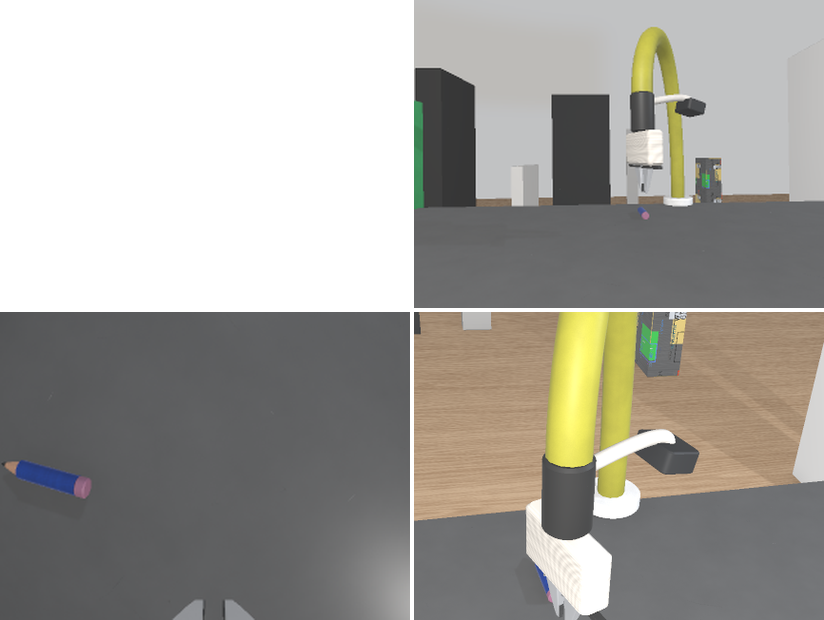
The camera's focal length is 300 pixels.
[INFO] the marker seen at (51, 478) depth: 22.6 centimeters
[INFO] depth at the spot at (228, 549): 24.5 centimeters
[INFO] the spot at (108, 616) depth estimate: 26.1 centimeters
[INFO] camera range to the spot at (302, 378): 22.4 centimeters
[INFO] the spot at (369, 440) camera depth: 22.7 centimeters
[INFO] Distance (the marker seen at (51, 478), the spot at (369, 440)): 26.3 centimeters
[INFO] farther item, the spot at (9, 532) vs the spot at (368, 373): The spot at (9, 532)
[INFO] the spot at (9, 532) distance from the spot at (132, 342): 21.1 centimeters
